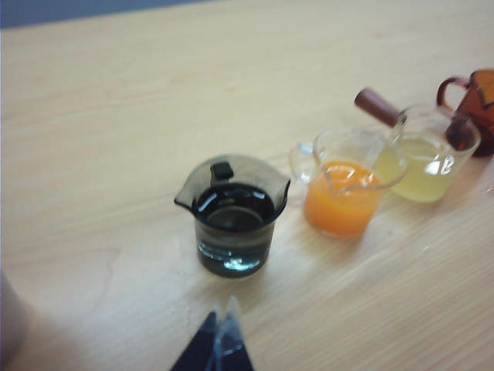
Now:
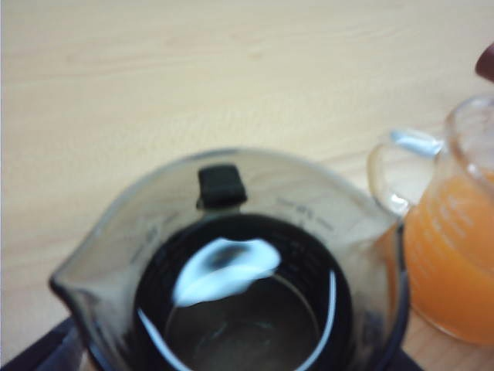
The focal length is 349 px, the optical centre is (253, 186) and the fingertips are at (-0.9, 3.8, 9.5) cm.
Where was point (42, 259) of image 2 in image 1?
[129, 212]
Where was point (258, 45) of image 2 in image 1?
[231, 82]
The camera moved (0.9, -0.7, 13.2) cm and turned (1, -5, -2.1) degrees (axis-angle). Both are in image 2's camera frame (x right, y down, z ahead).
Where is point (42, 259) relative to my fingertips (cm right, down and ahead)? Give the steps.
Match in image 1: (129, 212)
Lens distortion: small
Without the rotation = (129, 212) rotated by (-1, 5, 2.1) degrees = (161, 213)
Shift in x = 161 - 42 = 119 px
Pixels from centre = 161 - 253 = -92 px
Depth = (focal length · move right - pixels from centre · move ahead) / shift = (349 · 0.9 - (-92) · 13.2) / 119 = (314.1 - (-1214.4)) / 119 = 1528.5 / 119 = 12.8 cm
Right of the camera = (x - centre x) · depth / focal length = (42 - 253) · 12.8 / 349 = -7.7 cm
Down from the camera = (y - centre y) · depth / focal length = (259 - 186) · 12.8 / 349 = 2.7 cm
Offset = (right, down, depth) - fingertips = (-7.7, 2.7, 12.8) - (-0.9, 3.8, 9.5) = (-6.8, -1.1, 3.3) cm
If I closed now, would that point be between the fingertips? no
